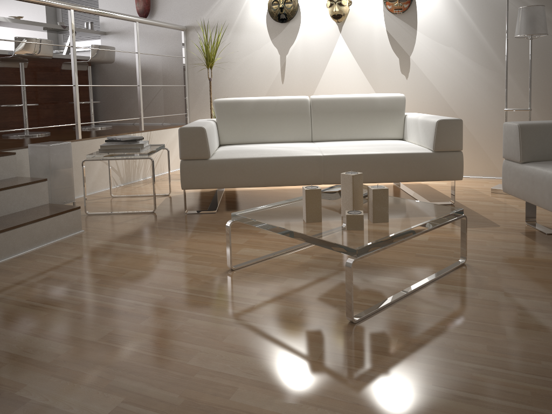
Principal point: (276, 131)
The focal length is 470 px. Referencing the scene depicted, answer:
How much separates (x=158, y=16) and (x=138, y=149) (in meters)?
2.44

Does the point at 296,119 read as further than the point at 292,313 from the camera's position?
Yes

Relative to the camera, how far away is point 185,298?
5.90 ft

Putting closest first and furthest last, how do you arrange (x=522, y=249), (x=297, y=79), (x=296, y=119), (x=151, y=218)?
(x=522, y=249) < (x=151, y=218) < (x=296, y=119) < (x=297, y=79)

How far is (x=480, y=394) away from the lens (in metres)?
1.19

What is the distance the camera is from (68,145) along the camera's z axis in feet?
10.4

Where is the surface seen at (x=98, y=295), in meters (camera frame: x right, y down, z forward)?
(-0.69, 0.64, 1.85)

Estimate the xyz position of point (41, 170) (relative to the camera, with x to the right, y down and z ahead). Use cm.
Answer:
(-153, 25, 308)

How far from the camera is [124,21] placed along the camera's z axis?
532cm

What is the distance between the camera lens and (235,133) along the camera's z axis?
3.50m

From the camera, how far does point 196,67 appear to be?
5006 mm

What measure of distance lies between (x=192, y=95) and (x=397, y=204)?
332 cm

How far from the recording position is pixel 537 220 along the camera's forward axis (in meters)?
2.71

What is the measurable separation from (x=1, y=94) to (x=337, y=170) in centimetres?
339

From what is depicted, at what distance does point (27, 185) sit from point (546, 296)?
2606 millimetres

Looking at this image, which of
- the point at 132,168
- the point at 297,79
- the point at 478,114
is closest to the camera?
the point at 478,114

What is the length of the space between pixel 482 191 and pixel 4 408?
3.19m

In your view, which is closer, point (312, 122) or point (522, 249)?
point (522, 249)

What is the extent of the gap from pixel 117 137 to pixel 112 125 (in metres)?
2.13

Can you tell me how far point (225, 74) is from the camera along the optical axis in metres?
4.88

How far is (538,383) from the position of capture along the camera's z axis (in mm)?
1229

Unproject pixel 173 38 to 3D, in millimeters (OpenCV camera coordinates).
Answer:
(-1107, -1001, 5087)

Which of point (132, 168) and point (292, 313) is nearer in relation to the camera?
point (292, 313)
